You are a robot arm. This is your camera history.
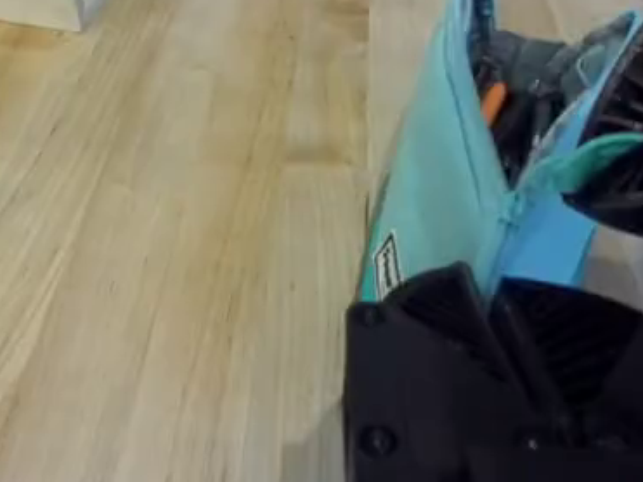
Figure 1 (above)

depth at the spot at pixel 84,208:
315 millimeters
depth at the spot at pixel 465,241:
196 millimeters
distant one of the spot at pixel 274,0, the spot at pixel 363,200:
The spot at pixel 274,0
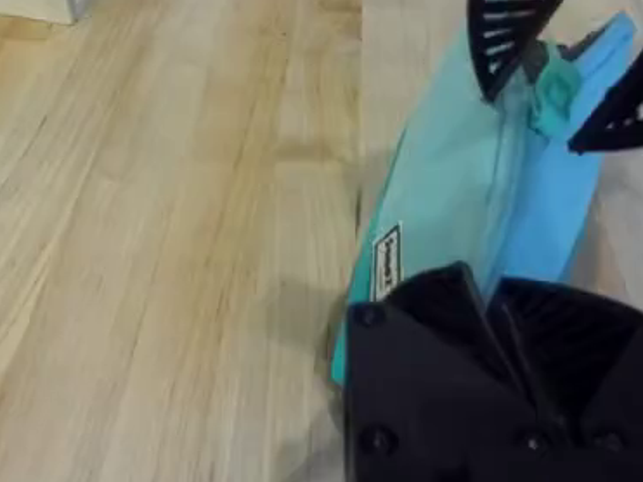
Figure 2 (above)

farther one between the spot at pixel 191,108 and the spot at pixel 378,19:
The spot at pixel 378,19
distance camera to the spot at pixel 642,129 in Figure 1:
177 millimeters
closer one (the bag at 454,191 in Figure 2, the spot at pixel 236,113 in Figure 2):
The bag at 454,191 in Figure 2
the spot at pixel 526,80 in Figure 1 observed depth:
345 millimeters
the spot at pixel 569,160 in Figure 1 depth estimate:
185 millimeters
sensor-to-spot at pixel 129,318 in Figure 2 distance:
277 millimeters
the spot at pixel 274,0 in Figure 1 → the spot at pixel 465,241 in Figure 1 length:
307 millimeters
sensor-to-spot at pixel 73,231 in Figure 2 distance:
301 millimeters
